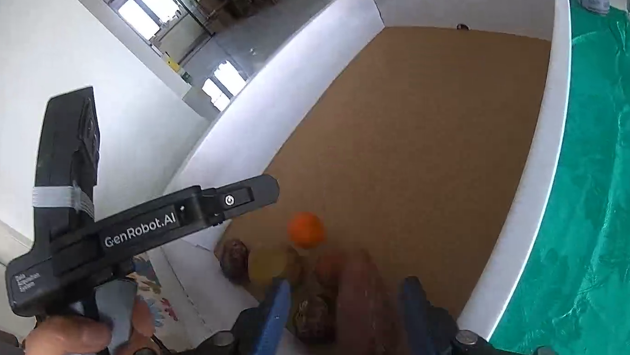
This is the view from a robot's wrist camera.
What's the minimum gripper opening that fits around the orange?
=> 3.2 cm
what depth is the orange at
=> 24.4 cm
